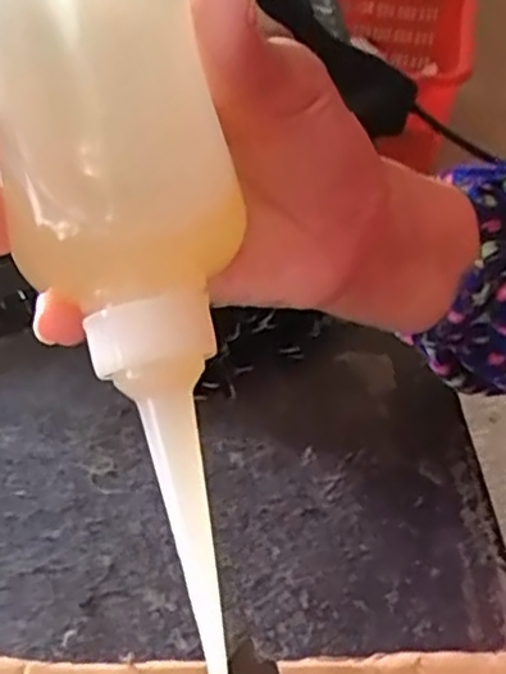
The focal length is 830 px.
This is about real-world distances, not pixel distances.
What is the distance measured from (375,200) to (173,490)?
0.384 feet

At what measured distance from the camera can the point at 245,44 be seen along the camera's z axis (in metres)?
0.180

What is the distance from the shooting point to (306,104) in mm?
218

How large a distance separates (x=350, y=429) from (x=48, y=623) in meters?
0.155

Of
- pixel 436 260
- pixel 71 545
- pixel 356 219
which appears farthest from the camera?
pixel 71 545

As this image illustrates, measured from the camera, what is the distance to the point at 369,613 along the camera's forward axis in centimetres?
31.3

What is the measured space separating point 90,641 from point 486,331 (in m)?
0.186

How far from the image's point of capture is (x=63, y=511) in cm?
33.6

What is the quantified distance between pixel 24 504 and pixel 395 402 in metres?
0.175

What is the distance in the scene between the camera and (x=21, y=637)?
0.297 metres

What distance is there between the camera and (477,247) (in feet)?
0.988

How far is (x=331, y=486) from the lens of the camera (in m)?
0.353

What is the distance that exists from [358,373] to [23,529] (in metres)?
0.174

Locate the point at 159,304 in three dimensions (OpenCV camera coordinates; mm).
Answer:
(-20, -7, 176)

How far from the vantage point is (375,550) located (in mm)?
333

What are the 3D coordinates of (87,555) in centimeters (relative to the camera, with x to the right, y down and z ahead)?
(-6.4, 8.5, 32.2)

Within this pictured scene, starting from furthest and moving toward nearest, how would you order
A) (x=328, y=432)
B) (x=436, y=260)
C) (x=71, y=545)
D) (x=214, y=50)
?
(x=328, y=432), (x=71, y=545), (x=436, y=260), (x=214, y=50)

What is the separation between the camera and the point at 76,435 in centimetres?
36.3

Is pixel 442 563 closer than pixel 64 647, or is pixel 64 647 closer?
pixel 64 647

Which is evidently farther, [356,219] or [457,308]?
[457,308]

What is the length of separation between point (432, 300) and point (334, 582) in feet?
0.377

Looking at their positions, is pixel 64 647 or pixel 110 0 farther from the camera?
pixel 64 647

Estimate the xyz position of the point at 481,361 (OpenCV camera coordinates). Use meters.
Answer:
(0.091, 0.010, 0.332)
